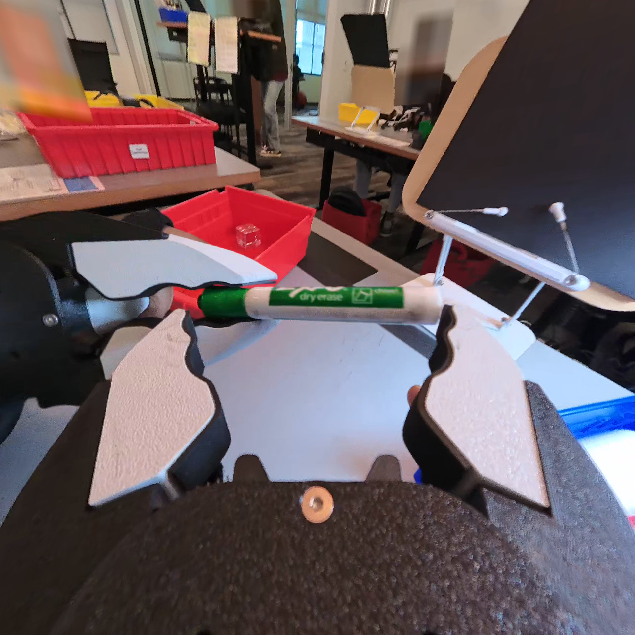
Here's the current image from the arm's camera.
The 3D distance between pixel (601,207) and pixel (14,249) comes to 481 millimeters.
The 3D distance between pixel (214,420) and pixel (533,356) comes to 527 millimeters.
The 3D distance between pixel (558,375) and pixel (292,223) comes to 526 millimeters.
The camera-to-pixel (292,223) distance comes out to 551 millimeters.
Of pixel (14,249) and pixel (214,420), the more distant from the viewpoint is pixel (14,249).
